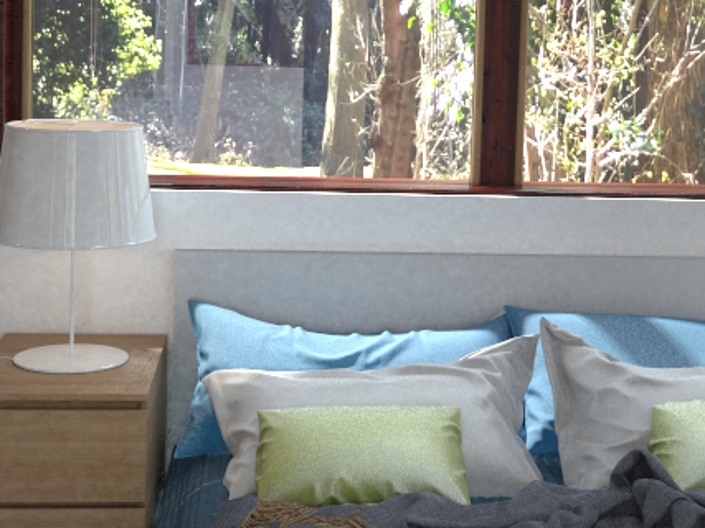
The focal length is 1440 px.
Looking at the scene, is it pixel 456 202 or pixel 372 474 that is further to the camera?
pixel 456 202

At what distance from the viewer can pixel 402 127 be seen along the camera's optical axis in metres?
4.06

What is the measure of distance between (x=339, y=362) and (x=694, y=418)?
35.2 inches

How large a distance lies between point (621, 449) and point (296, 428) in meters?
0.76

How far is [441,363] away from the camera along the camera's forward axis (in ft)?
11.8

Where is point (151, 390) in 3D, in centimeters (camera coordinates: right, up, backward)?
(-47, -29, -346)

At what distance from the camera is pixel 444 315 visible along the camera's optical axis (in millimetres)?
3975

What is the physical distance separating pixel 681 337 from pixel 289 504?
129 cm

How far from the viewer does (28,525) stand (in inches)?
134

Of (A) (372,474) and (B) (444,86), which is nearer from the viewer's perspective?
(A) (372,474)

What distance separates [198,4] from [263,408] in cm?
120

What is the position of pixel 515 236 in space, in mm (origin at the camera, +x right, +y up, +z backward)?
(453, 78, -3986)

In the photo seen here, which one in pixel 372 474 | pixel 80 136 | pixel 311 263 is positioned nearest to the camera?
pixel 372 474

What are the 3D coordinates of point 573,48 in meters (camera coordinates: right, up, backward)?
(0.63, 0.61, -4.04)

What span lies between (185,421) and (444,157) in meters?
1.02

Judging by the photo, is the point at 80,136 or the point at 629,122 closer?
the point at 80,136

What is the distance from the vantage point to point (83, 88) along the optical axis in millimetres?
3988

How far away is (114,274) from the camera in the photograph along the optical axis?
12.9ft

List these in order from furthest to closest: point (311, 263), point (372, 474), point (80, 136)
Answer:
1. point (311, 263)
2. point (80, 136)
3. point (372, 474)

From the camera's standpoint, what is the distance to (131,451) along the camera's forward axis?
338cm

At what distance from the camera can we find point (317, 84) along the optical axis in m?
4.02

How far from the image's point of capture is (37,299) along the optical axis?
3.94 m

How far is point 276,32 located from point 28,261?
914mm
